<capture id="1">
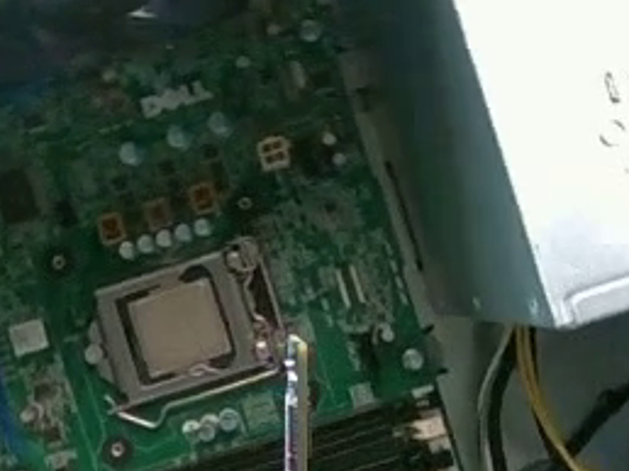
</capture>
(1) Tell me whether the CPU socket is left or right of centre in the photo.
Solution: left
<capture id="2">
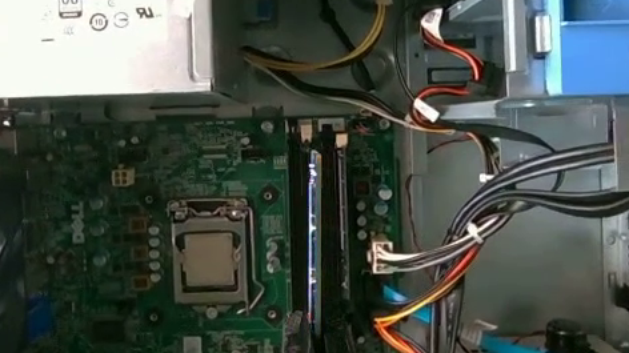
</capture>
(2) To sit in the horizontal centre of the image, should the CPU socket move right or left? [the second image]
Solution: right
